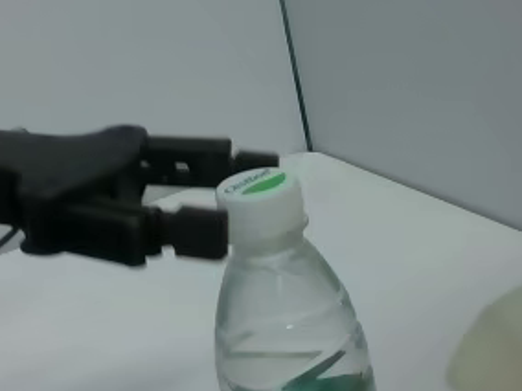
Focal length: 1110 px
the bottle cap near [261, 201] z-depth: 40 cm.
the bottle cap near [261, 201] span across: 3 cm.
